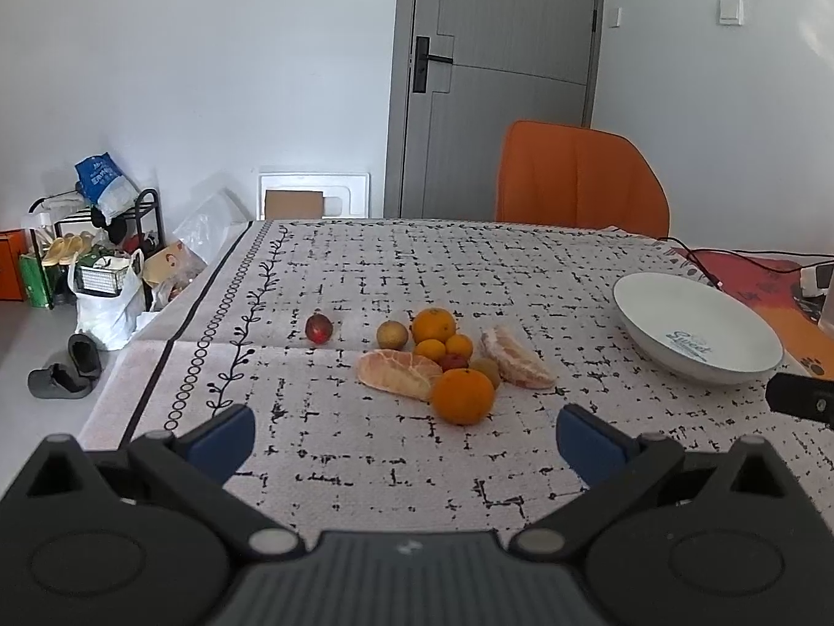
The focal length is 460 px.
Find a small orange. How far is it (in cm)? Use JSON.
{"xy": [462, 398], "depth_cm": 30.6}
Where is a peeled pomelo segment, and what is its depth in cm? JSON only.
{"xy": [520, 364], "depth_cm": 35.3}
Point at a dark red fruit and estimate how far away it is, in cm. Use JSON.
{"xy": [319, 328], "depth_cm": 38.1}
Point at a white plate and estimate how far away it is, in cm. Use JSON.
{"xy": [694, 328], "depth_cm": 44.5}
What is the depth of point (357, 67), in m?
1.638
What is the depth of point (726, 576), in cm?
4.3
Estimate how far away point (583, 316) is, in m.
0.466
